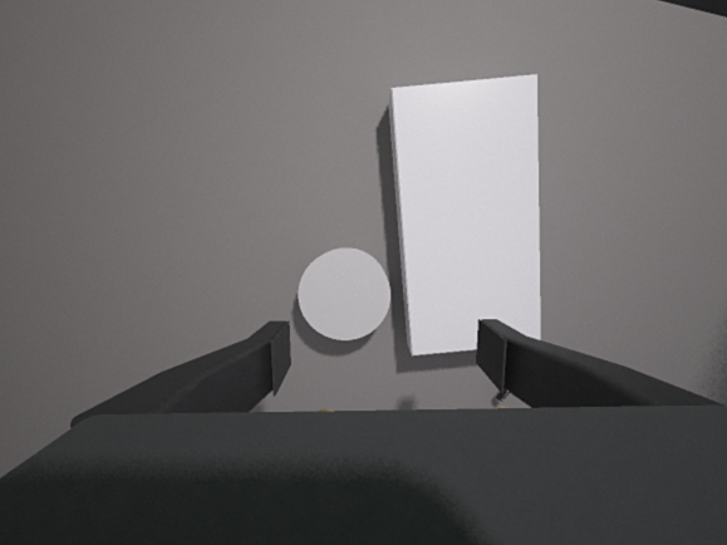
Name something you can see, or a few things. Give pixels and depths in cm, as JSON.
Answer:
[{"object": "box", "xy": [467, 209], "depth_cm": 20.2}, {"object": "cylinder", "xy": [344, 294], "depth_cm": 21.4}]

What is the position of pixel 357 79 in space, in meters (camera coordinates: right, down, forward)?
(-0.004, -0.121, 0.218)

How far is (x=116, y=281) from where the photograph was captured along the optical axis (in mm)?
236

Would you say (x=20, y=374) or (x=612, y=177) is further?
(x=20, y=374)

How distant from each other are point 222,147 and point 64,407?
0.218 metres

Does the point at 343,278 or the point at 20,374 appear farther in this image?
the point at 20,374

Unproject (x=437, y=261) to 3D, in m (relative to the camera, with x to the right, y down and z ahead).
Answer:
(0.045, -0.006, 0.206)

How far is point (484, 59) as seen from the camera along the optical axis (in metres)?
0.215

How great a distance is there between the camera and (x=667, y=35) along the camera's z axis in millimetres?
212

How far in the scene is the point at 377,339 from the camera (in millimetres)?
239

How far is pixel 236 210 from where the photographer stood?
0.229 meters

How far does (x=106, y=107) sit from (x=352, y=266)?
18.5cm

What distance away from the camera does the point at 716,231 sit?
22.7cm

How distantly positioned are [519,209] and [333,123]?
12.7 cm

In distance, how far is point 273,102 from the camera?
22.0 centimetres

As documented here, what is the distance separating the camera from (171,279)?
0.235 metres
